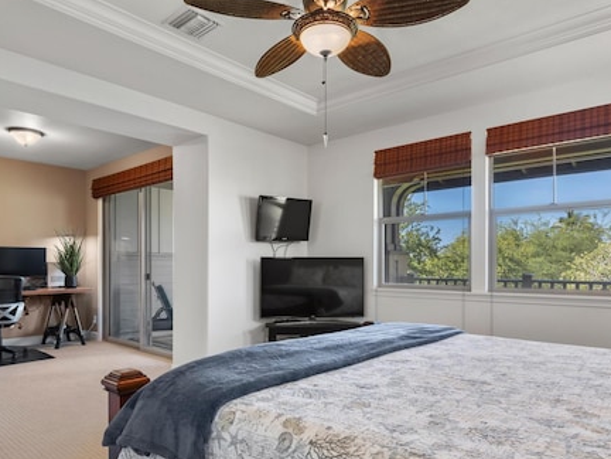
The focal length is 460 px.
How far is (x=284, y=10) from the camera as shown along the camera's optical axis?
84.6 inches

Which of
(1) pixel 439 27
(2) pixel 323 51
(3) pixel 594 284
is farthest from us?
(3) pixel 594 284

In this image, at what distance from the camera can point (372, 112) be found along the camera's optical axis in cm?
424

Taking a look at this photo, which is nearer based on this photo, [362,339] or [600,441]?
[600,441]

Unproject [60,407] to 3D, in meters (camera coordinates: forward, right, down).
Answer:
(3.53, -1.90, 1.38)

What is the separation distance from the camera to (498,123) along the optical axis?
12.9 feet

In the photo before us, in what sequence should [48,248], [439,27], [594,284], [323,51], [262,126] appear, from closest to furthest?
[323,51]
[439,27]
[594,284]
[262,126]
[48,248]

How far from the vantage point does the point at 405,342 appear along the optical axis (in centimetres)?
236

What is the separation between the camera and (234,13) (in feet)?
7.12

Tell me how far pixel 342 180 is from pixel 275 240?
3.22ft

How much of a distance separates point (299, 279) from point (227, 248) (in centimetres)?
80

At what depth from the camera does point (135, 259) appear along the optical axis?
632 cm

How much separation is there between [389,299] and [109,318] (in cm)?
428

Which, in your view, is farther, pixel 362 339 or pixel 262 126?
pixel 262 126

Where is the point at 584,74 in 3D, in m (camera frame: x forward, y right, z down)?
(3.43, 2.03, -1.12)

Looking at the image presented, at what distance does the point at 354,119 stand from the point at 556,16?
6.32 ft

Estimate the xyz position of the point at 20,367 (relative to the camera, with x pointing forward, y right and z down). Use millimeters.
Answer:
(4849, -3031, 1469)

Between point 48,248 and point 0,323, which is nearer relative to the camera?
point 0,323

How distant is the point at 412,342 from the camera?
2.38 meters

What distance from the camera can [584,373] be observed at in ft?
6.01

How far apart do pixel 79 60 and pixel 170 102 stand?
2.91 ft

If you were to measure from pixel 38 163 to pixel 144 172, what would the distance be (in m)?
1.93

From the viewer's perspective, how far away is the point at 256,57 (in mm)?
3367
